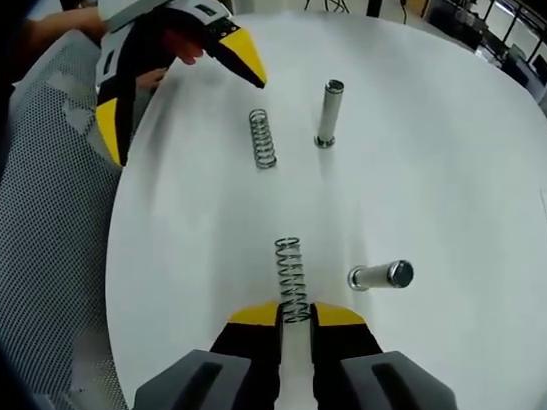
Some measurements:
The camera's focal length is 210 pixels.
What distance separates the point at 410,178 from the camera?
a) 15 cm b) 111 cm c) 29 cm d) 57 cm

a

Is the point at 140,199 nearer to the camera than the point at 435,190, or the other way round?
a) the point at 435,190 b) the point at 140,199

a

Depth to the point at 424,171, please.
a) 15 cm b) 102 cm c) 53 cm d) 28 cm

a

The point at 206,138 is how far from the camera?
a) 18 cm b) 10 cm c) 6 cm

a

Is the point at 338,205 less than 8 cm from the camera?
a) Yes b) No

b

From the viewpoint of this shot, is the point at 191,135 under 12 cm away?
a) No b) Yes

a

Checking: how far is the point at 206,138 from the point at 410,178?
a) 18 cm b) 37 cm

a

